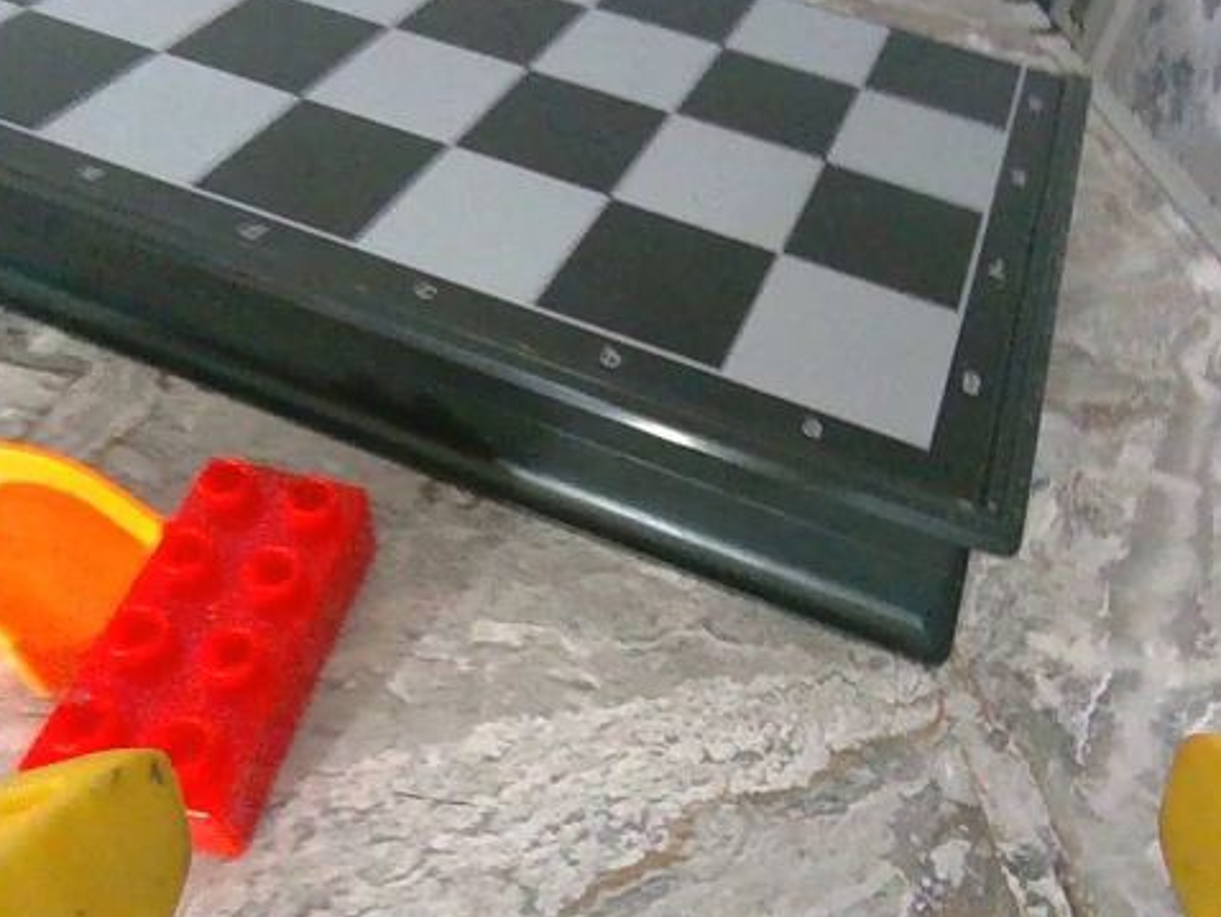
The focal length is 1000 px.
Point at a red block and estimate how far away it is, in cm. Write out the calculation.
Location: (197, 673)
Edges: (127, 599), (313, 684)
Size in pixels = sqrt((313 - 127)**2 + (684 - 599)**2) = 205 px
Actual size ~ 3.3 cm
Depth = focal length * actual size / size in pixels = 1000 * 3.3 / 205 = 16.1 cm
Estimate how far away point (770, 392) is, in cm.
18.6
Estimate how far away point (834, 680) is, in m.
0.193
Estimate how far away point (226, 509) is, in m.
0.176
